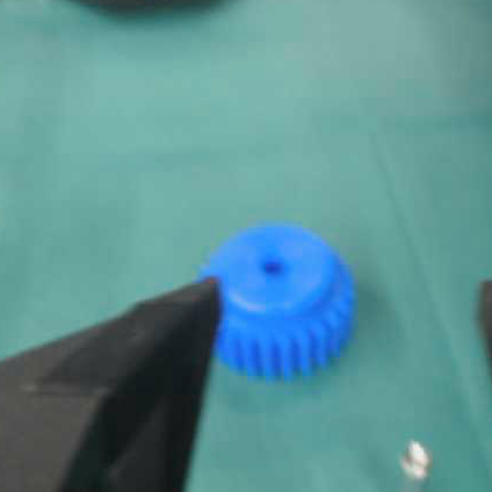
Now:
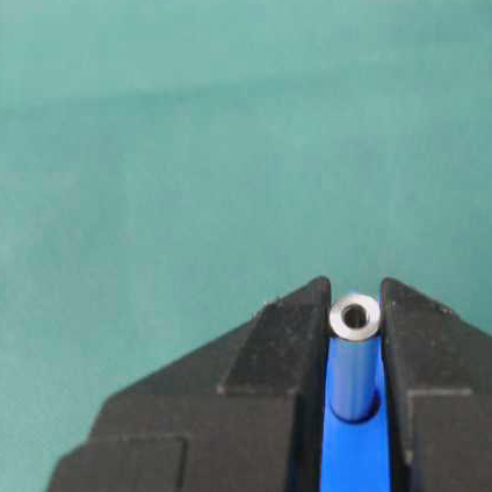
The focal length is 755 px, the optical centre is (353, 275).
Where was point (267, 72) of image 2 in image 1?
[228, 139]
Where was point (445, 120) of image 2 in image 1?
[337, 163]
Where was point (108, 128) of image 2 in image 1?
[126, 166]
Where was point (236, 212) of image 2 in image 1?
[206, 209]
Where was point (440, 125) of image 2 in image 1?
[334, 166]
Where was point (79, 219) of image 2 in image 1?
[107, 212]
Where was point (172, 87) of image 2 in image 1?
[167, 146]
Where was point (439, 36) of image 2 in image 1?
[335, 122]
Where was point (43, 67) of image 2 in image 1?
[84, 135]
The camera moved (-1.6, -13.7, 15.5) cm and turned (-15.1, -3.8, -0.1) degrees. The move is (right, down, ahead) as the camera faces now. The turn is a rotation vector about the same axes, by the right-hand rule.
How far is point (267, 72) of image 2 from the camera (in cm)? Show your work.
In image 1: (228, 139)
Lens distortion: small
Corrected for the turn = (228, 139) rotated by (15.1, 3.8, 0.1) degrees = (271, -80)
Parallax in y = -80 − 72 = -152 px
Pixels from centre = -80 − 275 = -355 px
Depth = (focal length × move down − pixels from centre × move ahead) / parallax = (755 × (-13.7) − (-355) × 15.5) / (-152) = (-10343.5 − (-5502.5)) / (-152) = -4841 / (-152) = 31.8 cm
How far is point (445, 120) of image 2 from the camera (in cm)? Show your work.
In image 1: (337, 163)
Lens distortion: small
Corrected for the turn = (337, 163) rotated by (15.1, 3.8, 0.1) degrees = (389, -54)
Parallax in y = -54 − 120 = -174 px
Pixels from centre = -54 − 275 = -329 px
Depth = (focal length × move down − pixels from centre × move ahead) / parallax = (755 × (-13.7) − (-329) × 15.5) / (-174) = (-10343.5 − (-5099.5)) / (-174) = -5244 / (-174) = 30.1 cm
